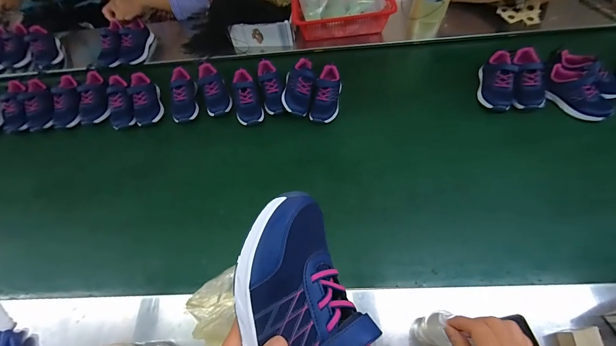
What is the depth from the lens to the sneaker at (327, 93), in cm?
83.9
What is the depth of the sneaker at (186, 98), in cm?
88.9
